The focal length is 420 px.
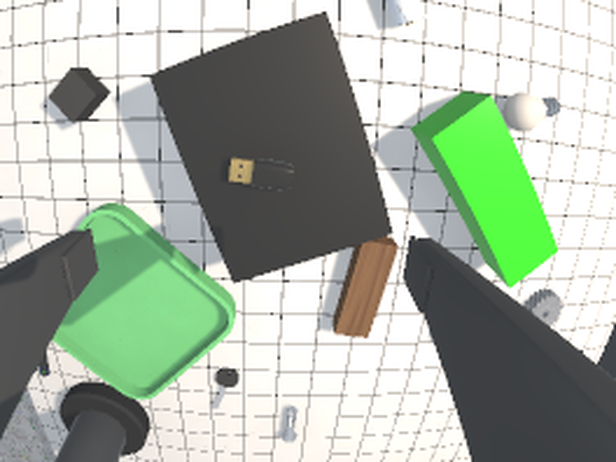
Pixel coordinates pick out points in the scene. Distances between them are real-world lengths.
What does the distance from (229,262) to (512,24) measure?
253mm

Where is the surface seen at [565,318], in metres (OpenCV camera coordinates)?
(0.250, 0.086, 0.346)

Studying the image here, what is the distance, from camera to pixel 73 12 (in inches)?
8.73

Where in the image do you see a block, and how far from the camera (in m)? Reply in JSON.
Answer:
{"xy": [365, 288], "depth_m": 0.293}

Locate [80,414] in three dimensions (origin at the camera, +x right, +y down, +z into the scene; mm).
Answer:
(-203, 172, 318)

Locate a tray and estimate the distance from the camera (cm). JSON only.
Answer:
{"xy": [143, 306], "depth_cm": 30.2}

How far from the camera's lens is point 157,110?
0.253m

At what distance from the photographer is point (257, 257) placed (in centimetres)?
24.2

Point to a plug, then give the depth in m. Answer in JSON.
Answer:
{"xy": [262, 173], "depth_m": 0.213}

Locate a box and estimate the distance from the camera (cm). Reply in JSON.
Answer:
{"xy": [285, 122], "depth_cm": 21.4}

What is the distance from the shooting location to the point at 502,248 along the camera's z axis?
264 mm

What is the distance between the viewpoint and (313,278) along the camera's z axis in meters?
0.307

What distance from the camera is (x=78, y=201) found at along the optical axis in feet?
0.889

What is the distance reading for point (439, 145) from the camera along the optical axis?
0.235 meters

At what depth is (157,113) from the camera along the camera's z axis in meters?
0.254

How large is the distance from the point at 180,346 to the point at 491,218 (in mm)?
251
